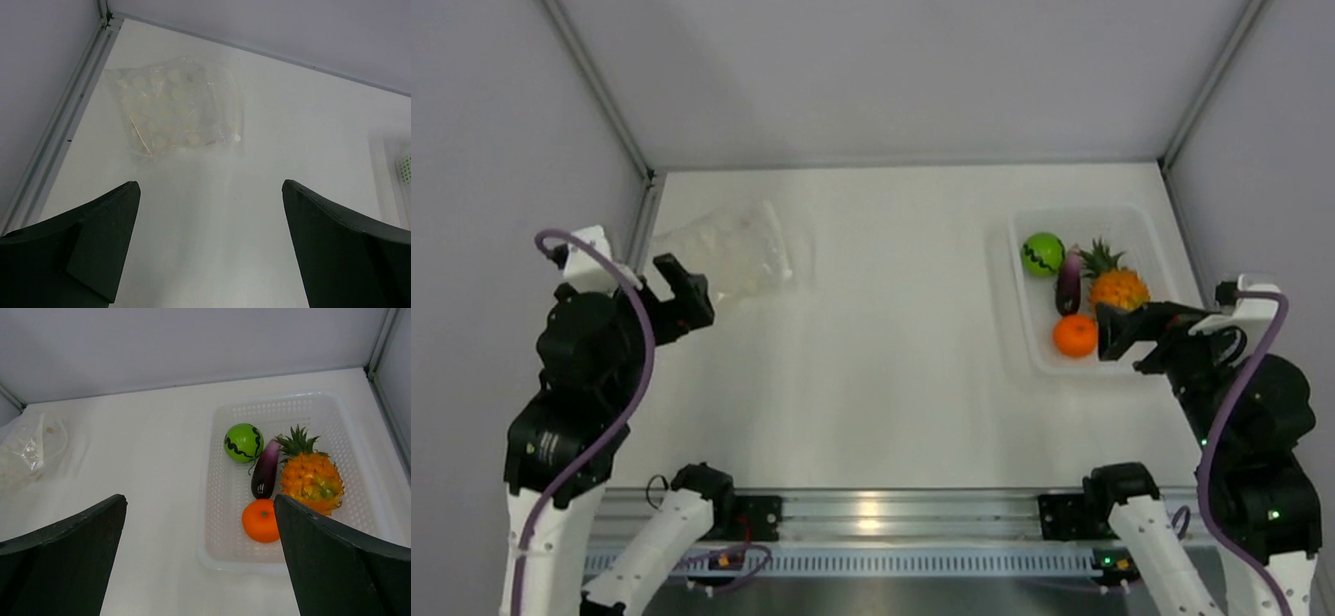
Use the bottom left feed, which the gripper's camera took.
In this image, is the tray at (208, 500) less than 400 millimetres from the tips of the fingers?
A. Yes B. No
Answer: A. Yes
